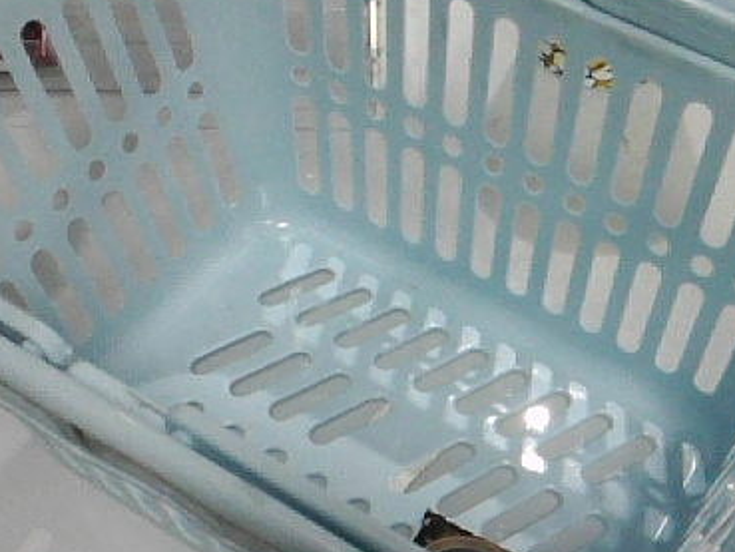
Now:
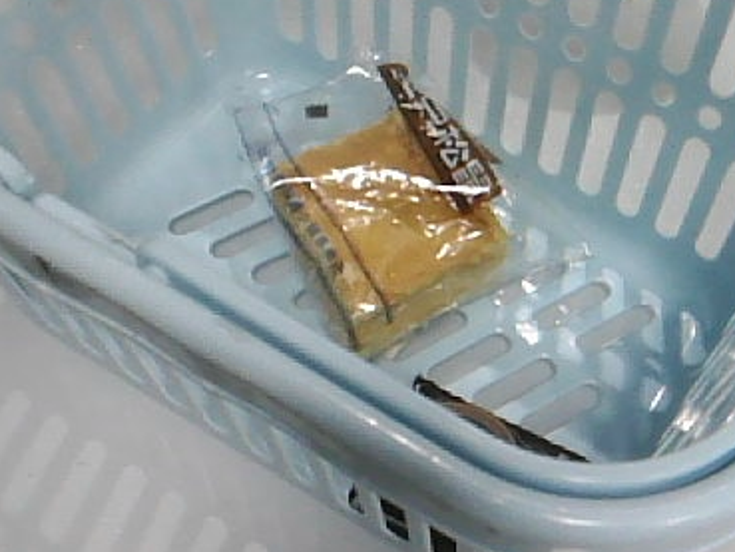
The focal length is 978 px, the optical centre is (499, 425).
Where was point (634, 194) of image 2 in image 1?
[634, 332]
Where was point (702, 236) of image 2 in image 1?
[700, 371]
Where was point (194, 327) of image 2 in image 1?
[216, 490]
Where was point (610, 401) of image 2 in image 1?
[615, 531]
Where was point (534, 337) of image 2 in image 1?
[540, 468]
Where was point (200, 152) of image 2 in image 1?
[221, 296]
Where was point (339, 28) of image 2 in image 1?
[354, 183]
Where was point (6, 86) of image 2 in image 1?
[43, 245]
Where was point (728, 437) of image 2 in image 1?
out of view
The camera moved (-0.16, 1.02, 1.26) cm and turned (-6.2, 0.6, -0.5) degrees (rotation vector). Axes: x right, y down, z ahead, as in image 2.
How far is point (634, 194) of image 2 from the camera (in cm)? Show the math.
Same point in image 1: (634, 332)
Lens distortion: small
With the camera's turn undone = (634, 332) rotated by (6.2, -0.6, 0.5) degrees = (627, 225)
Parallax in y = 225 - 194 = 31 px
Pixels from centre = 225 - 425 = -200 px
Depth = (focal length * move down - pixels from centre * move ahead) / parallax = (978 * 1.02 - (-200) * 1.26) / 31 = (997.56 - (-252)) / 31 = 1249.56 / 31 = 40.3 cm
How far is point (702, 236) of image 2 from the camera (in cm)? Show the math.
Same point in image 1: (700, 371)
Lens distortion: small
With the camera's turn undone = (700, 371) rotated by (6.2, -0.6, 0.5) degrees = (693, 266)
Parallax in y = 266 - 236 = 30 px
Pixels from centre = 266 - 425 = -159 px
Depth = (focal length * move down - pixels from centre * move ahead) / parallax = (978 * 1.02 - (-159) * 1.26) / 30 = (997.56 - (-200.34)) / 30 = 1197.9 / 30 = 39.9 cm
